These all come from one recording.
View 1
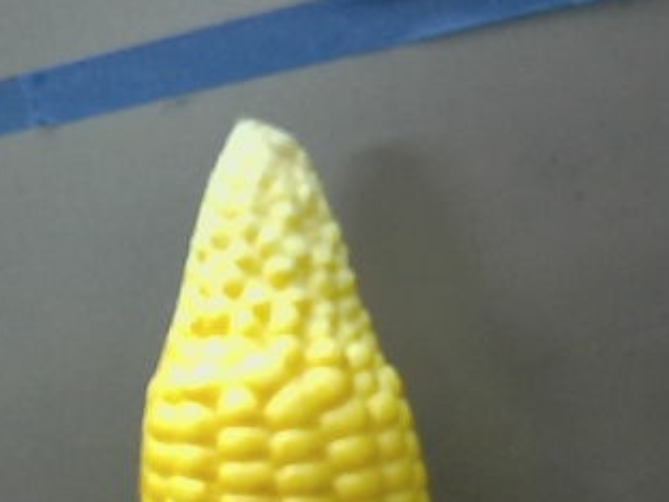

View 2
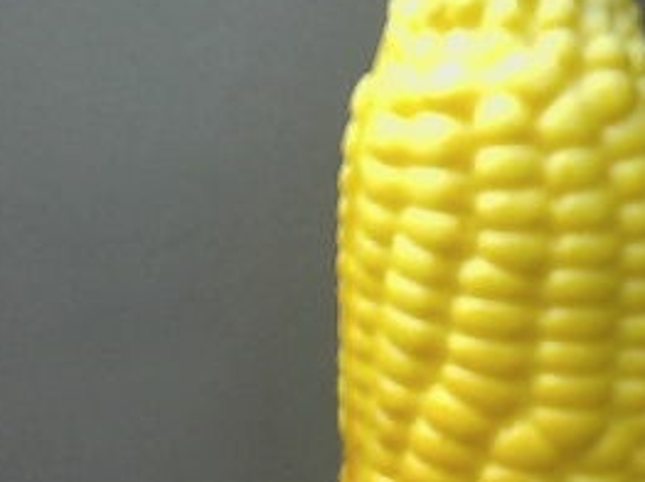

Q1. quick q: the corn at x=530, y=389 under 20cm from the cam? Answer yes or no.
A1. Yes

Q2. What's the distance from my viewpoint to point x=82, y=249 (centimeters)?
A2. 18.4cm

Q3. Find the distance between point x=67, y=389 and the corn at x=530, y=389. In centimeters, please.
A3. 10.0cm

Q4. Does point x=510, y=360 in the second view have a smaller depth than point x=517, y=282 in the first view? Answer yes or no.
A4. Yes

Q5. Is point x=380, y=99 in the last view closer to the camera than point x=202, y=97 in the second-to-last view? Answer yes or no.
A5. Yes

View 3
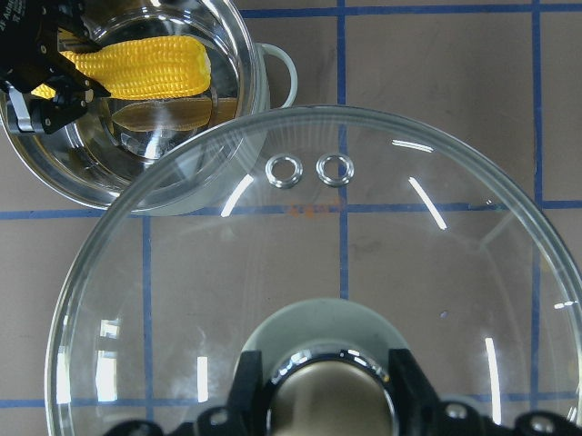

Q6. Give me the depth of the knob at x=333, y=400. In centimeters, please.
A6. 13.0cm

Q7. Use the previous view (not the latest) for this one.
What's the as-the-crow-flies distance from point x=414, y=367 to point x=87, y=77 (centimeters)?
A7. 7.9cm

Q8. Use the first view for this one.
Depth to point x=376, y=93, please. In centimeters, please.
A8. 16.6cm

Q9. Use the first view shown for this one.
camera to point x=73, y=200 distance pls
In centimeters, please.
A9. 18.2cm

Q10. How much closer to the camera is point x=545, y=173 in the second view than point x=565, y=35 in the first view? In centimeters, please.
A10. 4.6cm

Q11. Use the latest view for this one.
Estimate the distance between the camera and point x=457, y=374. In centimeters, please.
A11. 47.2cm

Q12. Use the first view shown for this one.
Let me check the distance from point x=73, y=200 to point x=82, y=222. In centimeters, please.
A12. 0.4cm

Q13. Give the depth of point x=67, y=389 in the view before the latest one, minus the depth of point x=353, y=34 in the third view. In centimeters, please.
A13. -31.1cm

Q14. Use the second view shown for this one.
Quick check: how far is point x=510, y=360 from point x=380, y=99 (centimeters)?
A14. 3.1cm

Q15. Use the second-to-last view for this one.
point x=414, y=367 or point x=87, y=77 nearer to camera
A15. Point x=414, y=367

